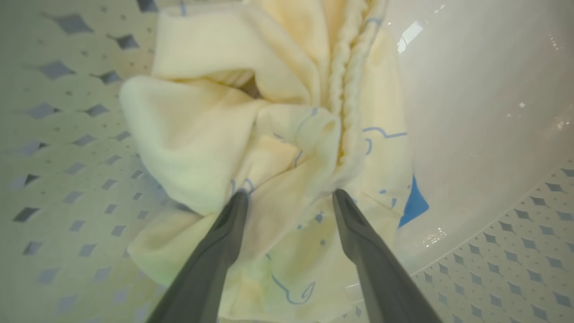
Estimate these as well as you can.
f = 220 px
Less than 130 millimeters from the camera: is that where the spot at pixel (56, 138) is?
Yes
Less than 50 millimeters from the camera: is that where the spot at pixel (521, 24) is?
No
Less than 100 millimeters from the camera: is that where the spot at pixel (47, 94) is?
Yes
Less than 200 millimeters from the camera: is that where the spot at pixel (527, 66) is?
Yes
Less than 130 millimeters from the camera: is that where the spot at pixel (58, 128) is?
Yes
Less than 190 millimeters from the camera: is that where the spot at pixel (60, 289) is?
Yes
Measure the straight-line distance from the spot at pixel (47, 94) to the spot at pixel (521, 24). In millimetres, please. No need to be exact.
Roughly 217 millimeters
